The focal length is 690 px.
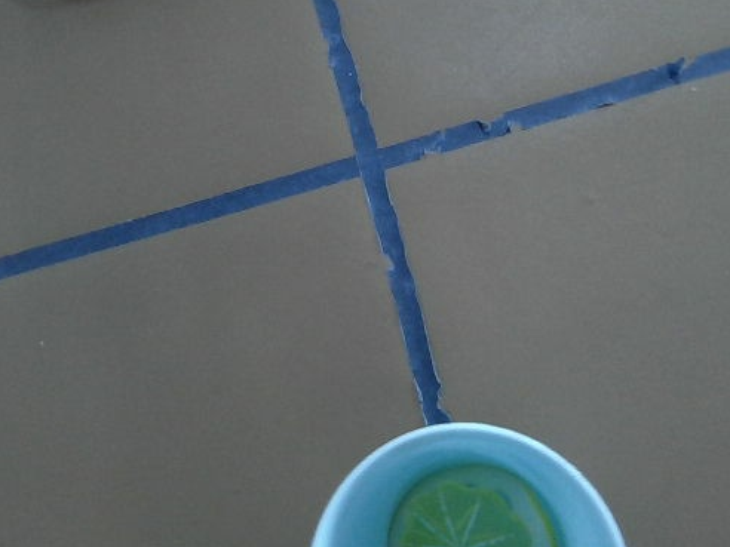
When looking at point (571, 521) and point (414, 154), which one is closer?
point (571, 521)

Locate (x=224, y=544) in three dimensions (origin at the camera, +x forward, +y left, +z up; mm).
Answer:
(255, 52, -101)

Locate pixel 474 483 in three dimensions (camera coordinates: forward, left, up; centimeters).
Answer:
(23.4, -3.7, -7.2)

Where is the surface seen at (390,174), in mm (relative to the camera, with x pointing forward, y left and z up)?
(282, -11, 41)

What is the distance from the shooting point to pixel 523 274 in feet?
0.86

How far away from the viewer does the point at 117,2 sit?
324mm

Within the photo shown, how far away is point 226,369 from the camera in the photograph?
0.27m

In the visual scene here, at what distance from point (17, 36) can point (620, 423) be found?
12.47 inches

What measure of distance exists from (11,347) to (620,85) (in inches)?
10.75

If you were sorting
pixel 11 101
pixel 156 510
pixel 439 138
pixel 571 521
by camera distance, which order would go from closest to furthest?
pixel 571 521
pixel 156 510
pixel 439 138
pixel 11 101

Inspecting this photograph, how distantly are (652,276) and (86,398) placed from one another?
0.23 metres

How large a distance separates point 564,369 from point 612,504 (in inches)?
1.94

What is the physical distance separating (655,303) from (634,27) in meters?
0.12

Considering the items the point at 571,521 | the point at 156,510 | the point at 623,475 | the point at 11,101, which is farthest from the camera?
the point at 11,101

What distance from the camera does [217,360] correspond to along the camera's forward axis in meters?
0.27

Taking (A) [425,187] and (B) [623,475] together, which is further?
(A) [425,187]

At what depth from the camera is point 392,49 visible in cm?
29.6

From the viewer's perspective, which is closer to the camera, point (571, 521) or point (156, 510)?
point (571, 521)

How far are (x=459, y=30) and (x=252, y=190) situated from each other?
0.11 metres

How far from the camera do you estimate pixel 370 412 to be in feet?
0.85

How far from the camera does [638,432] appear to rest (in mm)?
243

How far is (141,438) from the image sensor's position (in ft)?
0.89

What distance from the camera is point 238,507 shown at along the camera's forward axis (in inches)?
10.14
